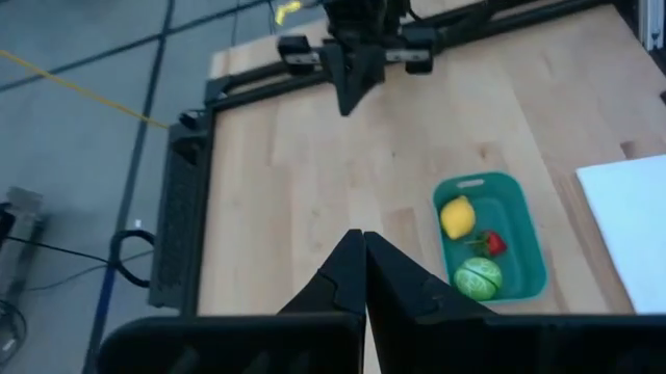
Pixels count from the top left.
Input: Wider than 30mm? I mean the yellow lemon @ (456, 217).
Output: Yes
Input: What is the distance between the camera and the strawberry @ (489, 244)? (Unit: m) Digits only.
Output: 0.42
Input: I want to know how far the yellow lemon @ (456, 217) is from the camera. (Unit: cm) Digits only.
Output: 43
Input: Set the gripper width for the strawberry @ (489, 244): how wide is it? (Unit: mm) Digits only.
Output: 35
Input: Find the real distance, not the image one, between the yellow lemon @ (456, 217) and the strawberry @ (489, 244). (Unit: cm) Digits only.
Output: 5
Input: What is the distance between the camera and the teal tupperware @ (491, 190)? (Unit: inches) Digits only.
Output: 18
